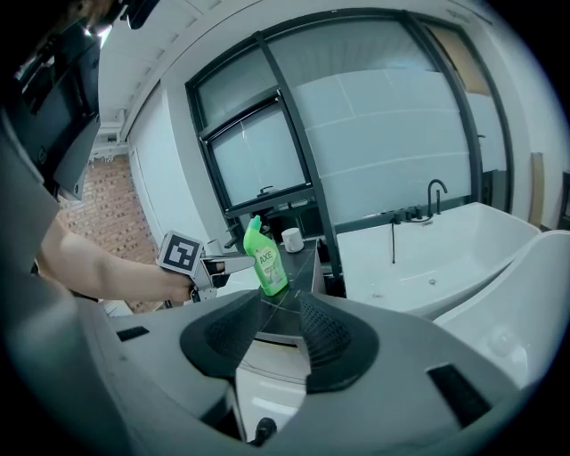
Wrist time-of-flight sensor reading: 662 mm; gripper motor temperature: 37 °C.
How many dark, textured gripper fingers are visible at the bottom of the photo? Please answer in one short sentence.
There are two dark gripper fingers visible.
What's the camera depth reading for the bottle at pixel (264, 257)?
Its depth is about 356 millimeters.
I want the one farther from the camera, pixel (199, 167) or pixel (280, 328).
Probably pixel (199, 167).
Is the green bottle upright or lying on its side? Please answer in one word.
Upright
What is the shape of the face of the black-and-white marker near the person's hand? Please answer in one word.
Square
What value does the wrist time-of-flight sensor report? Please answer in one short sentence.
The wrist time-of-flight sensor reports 662 mm.
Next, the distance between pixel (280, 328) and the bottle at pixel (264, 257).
Looks like 180 millimeters.
